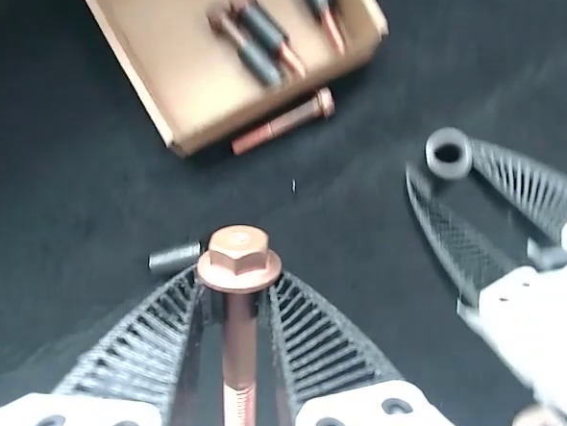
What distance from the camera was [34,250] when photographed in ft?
0.93

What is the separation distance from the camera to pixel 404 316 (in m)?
0.28

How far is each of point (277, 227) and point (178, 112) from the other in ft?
0.31

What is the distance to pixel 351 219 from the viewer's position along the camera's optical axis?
28.4 centimetres

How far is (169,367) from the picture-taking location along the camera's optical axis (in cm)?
8.8

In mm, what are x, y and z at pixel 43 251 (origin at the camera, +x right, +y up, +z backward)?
(-157, -25, -284)

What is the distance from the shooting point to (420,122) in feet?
0.95

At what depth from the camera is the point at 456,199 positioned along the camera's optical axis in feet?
0.94

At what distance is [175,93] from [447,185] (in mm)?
184

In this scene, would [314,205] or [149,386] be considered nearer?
[149,386]

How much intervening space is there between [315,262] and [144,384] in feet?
0.67

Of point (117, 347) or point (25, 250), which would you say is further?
point (25, 250)

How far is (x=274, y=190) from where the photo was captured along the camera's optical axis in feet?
0.93

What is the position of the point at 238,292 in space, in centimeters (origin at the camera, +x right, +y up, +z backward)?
(-1.2, -2.1, -11.6)

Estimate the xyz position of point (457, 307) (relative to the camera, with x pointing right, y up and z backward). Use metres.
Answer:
(0.112, -0.061, -0.285)

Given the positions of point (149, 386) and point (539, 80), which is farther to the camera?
point (539, 80)

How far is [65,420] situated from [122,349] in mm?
21

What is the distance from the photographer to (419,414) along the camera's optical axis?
0.08 meters

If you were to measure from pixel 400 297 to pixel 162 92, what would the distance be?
199mm

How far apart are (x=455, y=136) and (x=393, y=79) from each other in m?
0.06

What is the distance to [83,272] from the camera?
0.931 ft
